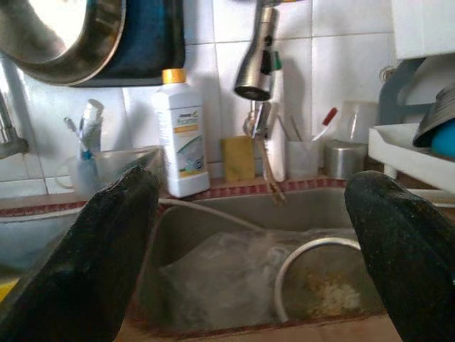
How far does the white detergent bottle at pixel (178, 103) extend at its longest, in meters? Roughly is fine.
0.22
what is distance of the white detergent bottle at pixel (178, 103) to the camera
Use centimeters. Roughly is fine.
49
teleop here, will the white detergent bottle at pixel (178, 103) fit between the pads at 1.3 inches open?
no
